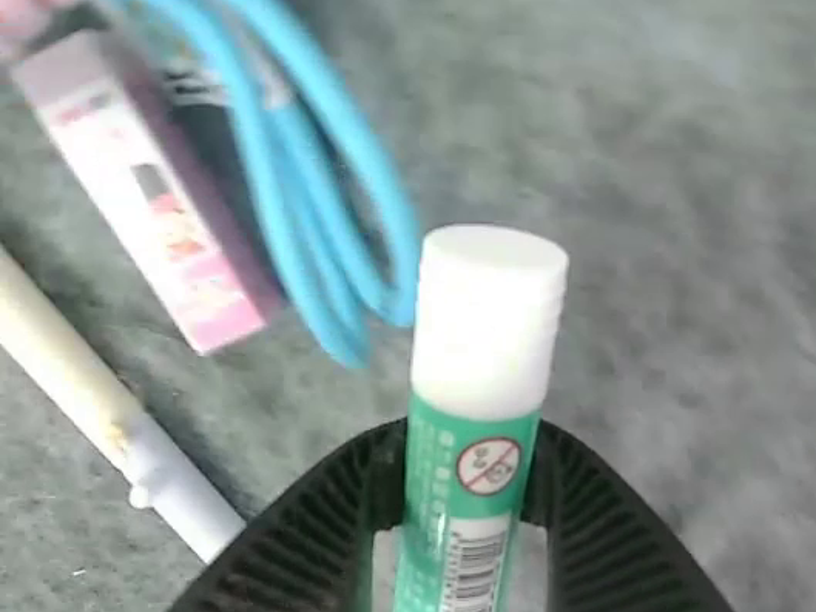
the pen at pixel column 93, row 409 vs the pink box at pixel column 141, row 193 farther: pen
